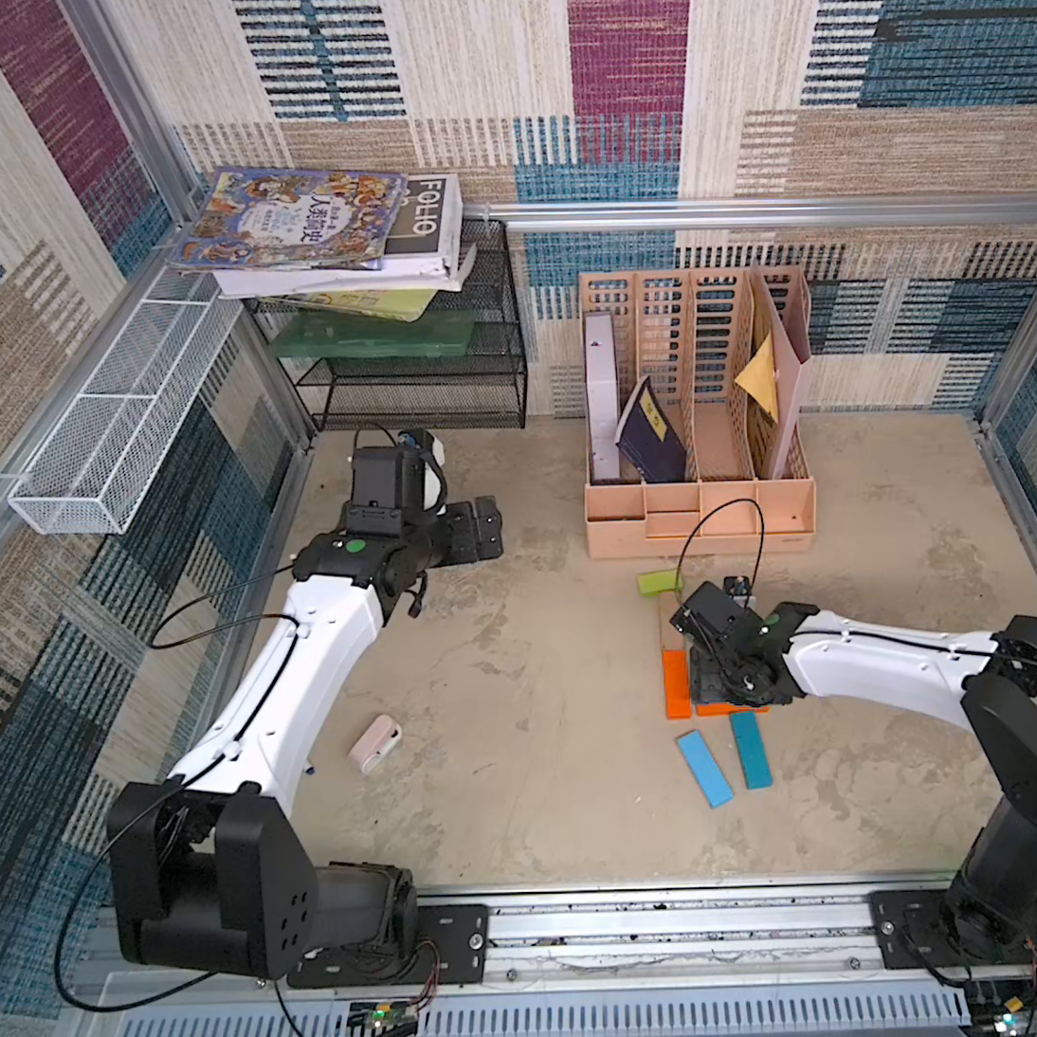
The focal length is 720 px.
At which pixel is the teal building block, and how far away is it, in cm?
(745, 727), 89.7 cm
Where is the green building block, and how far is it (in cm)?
(651, 579), 103.4 cm
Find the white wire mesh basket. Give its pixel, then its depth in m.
(91, 472), 0.714 m
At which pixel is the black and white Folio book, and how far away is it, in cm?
(427, 246), 81.0 cm
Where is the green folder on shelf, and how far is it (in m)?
(299, 335), 1.009 m
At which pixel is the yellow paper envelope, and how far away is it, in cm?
(756, 379), 92.4 cm
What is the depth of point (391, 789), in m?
0.855
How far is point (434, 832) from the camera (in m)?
0.823
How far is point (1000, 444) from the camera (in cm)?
124.8
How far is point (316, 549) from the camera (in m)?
0.583
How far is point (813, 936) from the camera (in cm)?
76.7
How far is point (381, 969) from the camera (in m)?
0.686
